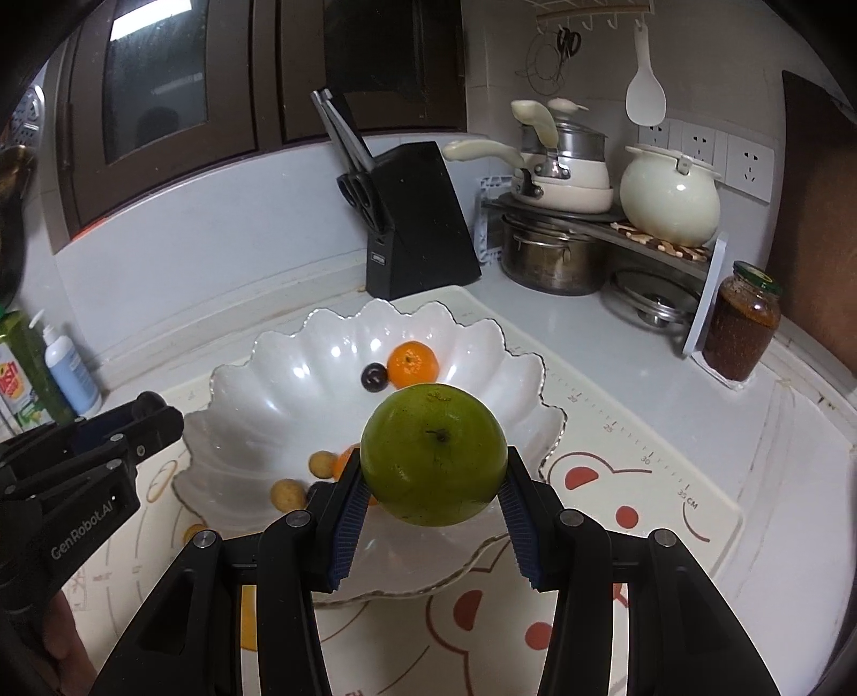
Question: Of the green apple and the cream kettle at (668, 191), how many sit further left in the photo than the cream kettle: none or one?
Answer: One.

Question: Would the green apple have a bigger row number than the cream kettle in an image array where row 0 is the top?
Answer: Yes.

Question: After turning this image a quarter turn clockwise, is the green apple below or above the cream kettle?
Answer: Above.

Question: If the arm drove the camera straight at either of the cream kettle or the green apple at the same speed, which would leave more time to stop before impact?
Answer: The cream kettle.

